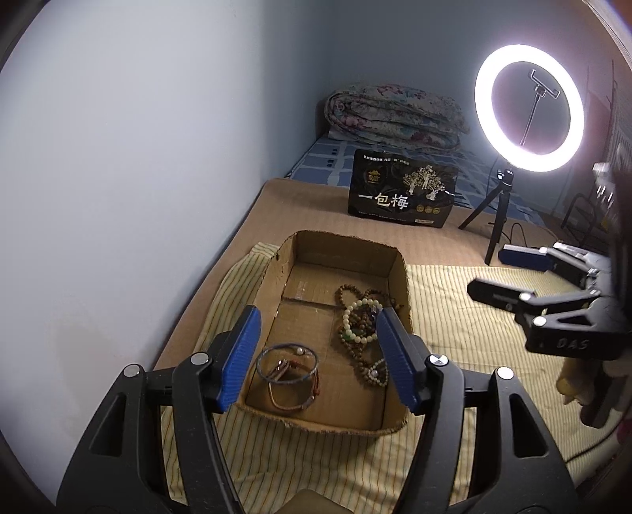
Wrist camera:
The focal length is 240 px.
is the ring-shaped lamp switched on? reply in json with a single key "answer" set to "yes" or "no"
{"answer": "yes"}
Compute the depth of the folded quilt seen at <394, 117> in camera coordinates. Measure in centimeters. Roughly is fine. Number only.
99
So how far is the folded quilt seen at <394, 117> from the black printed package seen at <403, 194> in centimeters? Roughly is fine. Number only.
74
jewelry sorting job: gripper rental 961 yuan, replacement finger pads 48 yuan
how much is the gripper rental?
961 yuan
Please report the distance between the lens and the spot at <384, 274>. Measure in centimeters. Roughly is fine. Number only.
37
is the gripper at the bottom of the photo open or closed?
it's open
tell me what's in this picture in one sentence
a cardboard box holding beaded jewelry and bracelets sits on a striped cloth, with a black package, a ring lamp on a tripod and a folded quilt behind it.
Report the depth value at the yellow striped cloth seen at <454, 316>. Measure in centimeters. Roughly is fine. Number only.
32
